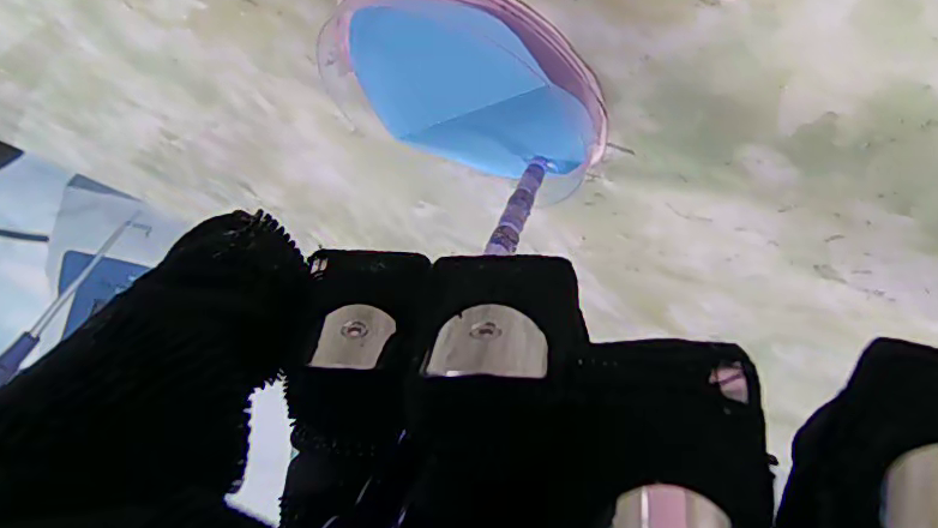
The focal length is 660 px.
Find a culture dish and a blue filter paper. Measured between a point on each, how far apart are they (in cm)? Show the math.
Culture dish: pixel (576, 83), depth ≈ 17.7 cm
Blue filter paper: pixel (462, 89), depth ≈ 19.8 cm
Gap across the image ≈ 3.2 cm
Depth gap = 19.8 − 17.7 = 2.1 cm
Distance = √(gap across the image² + depth gap²) = √(3.2² + 2.1²) = 3.8 cm
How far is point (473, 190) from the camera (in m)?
0.260
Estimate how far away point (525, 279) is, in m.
0.087
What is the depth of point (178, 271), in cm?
9.1
